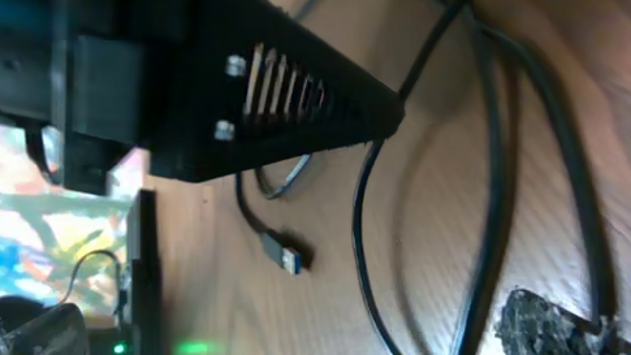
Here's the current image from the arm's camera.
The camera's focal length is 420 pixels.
**Question:** Estimate how far from the lens point (337,161) is.
**Answer:** The distance between the lens and point (337,161) is 21.9 centimeters.

**Question:** Range to point (250,51)?
**Answer:** Seen from the camera, point (250,51) lies at a depth of 12.4 centimeters.

**Question:** camera to point (320,9) distance pls
**Answer:** The camera sees point (320,9) at a depth of 26.2 centimeters.

**Question:** Tell me the distance from the camera to point (350,133).
**Answer:** Point (350,133) appears at a camera distance of 15.0 centimeters.

**Question:** What's the z-distance of point (295,94) from the camera?
**Answer:** The z-distance from the camera to point (295,94) is 13.7 centimeters.

**Question:** How far away does point (487,3) sit from the point where this was shot?
**Answer:** From the viewpoint of this photo, point (487,3) is 16.1 centimeters away.

**Question:** Guess how far point (355,281) is from the lens.
**Answer:** The camera sees point (355,281) at a depth of 19.0 centimeters.

